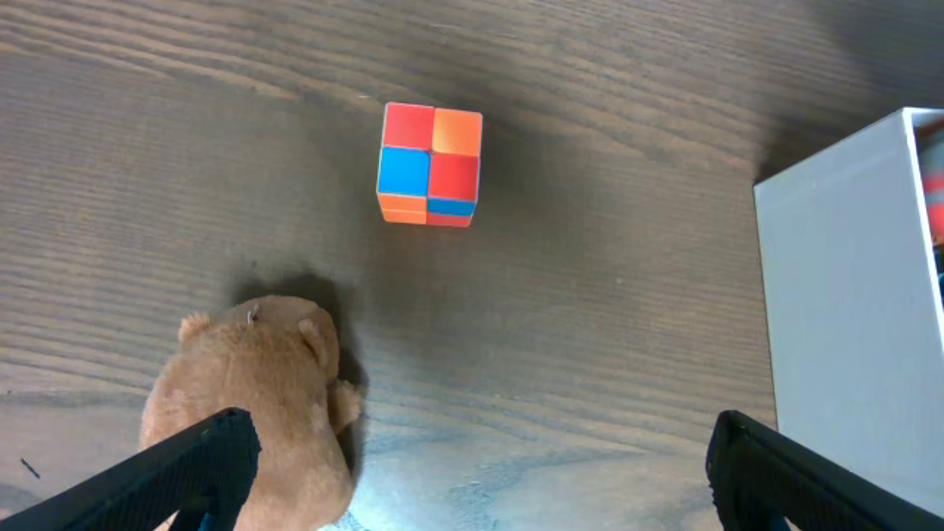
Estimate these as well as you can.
[request] Camera's view: is leftward or rightward the way to push the cube at pixel column 431, row 145 so it ends up touching the brown furry plush toy?
[reply] Leftward.
[request] If the image is given a quarter turn clockwise, would the cube at pixel column 431, row 145 end up above or below the brown furry plush toy?
[reply] Below.
